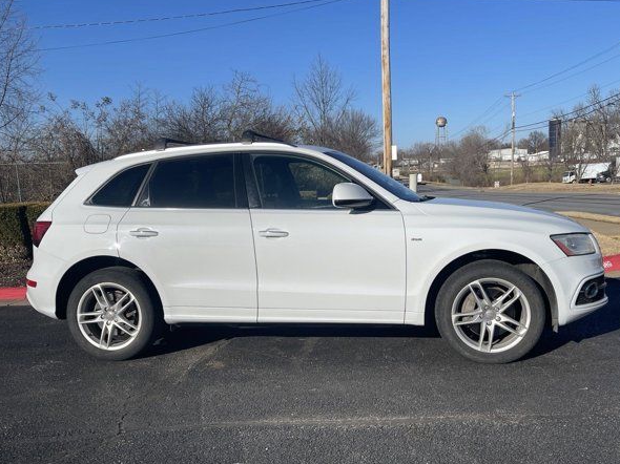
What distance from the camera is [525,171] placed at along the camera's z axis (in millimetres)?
71417

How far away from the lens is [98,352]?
4727 millimetres

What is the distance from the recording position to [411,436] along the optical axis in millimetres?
3270

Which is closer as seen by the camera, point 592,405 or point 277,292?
point 592,405

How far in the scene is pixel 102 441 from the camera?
3363 mm

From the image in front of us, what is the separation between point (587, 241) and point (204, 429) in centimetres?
324

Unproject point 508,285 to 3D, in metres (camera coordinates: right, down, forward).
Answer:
(1.54, 0.41, 4.24)

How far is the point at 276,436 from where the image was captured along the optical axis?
3.34 metres

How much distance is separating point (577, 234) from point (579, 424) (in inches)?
62.7

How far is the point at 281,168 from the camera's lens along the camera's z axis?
15.4 ft

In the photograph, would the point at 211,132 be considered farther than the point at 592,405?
Yes

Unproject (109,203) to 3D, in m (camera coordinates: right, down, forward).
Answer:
(-1.72, -0.25, 4.73)

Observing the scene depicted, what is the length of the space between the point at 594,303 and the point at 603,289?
0.24 m

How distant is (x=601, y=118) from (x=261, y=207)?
224 ft

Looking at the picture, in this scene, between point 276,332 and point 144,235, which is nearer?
point 144,235

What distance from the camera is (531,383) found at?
3948 mm

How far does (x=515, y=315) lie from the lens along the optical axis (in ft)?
14.3

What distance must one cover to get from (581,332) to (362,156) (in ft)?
75.9

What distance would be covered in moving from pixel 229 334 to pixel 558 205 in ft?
83.6

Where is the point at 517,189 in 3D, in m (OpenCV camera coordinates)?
(21.79, -4.47, 57.35)

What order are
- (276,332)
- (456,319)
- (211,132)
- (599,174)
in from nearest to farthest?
(456,319), (276,332), (211,132), (599,174)

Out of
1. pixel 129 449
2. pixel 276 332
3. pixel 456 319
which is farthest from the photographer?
pixel 276 332

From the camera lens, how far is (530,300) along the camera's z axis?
420cm
